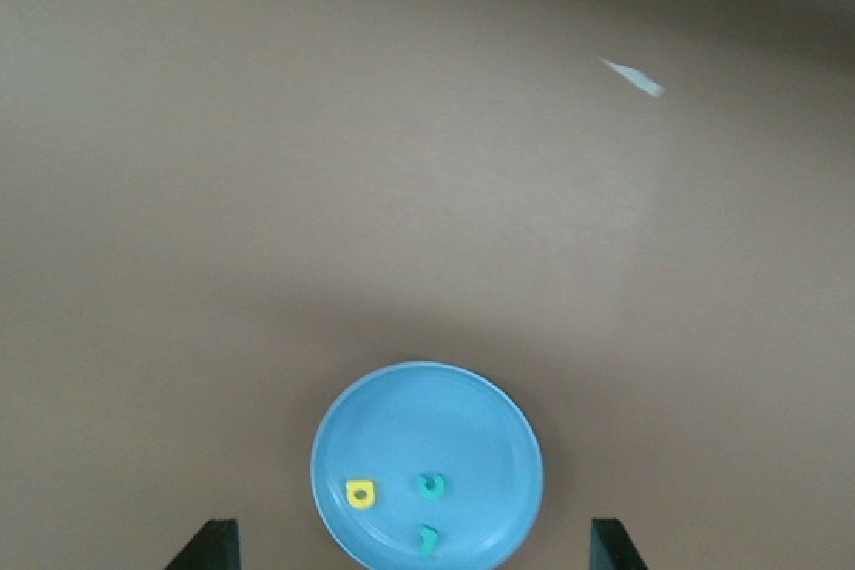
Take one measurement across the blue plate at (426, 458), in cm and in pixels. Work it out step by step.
Physical size: about 19.8 cm
Edge pixels: (312, 474), (542, 474)
Size in the image = 542 - 312 = 230 px
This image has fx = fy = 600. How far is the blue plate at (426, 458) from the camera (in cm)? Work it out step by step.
Distance from the camera = focal length * physical size / size in the image = 600 * 19.8 / 230 = 51.7 cm
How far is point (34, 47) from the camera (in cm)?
51.4
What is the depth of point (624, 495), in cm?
52.8
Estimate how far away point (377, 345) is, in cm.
52.6
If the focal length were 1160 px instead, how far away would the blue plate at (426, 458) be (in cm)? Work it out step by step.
Distance from the camera = focal length * physical size / size in the image = 1160 * 19.8 / 230 = 99.9 cm
